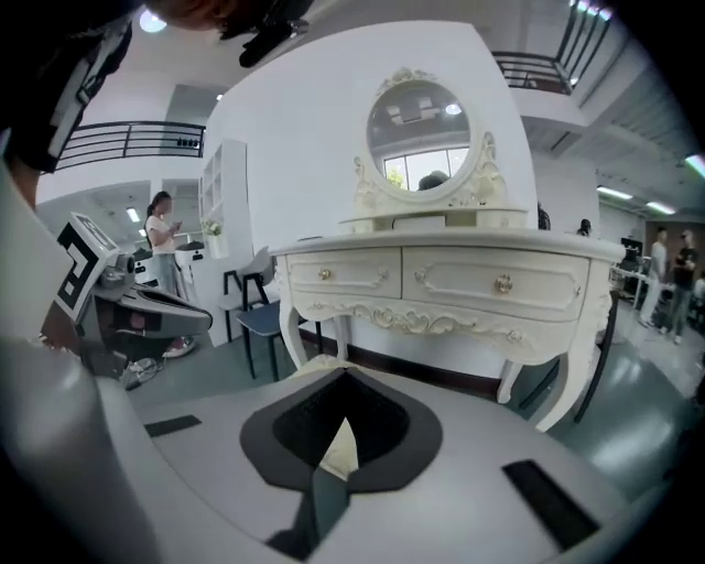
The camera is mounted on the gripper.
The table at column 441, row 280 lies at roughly 28.3 cm from the camera.
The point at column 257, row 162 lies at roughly 104.5 cm from the camera.
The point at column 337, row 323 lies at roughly 89.9 cm from the camera.
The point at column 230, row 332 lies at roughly 118.9 cm from the camera.
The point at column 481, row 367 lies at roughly 59.1 cm from the camera.
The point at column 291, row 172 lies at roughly 88.5 cm from the camera.
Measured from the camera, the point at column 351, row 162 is 67.4 cm away.
